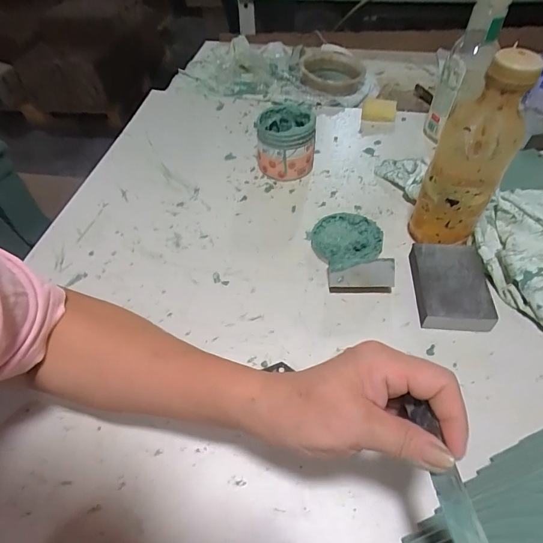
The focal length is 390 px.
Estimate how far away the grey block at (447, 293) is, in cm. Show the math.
Opposite edges: (414, 243), (491, 330)
Actual size ≈ 12.4 cm
Size in pixels = √((491 − 414)² + (330 − 243)²) = 116 px
Distance = focal length × actual size ÷ size in pixels = 390 × 12.4 ÷ 116 = 41.7 cm
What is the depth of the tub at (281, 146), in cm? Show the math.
Opposite edges: (285, 102), (285, 181)
Actual size ≈ 11.2 cm
Size in pixels = 181 − 102 = 79 px
Distance = focal length × actual size ÷ size in pixels = 390 × 11.2 ÷ 79 = 55.3 cm
